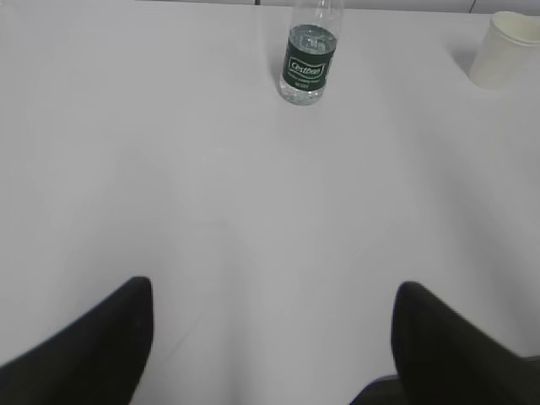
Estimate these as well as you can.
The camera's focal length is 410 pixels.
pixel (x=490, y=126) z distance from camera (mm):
532
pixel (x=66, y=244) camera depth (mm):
368
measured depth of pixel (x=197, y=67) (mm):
548
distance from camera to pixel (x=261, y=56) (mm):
579
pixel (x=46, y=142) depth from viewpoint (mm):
440
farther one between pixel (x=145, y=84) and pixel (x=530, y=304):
pixel (x=145, y=84)
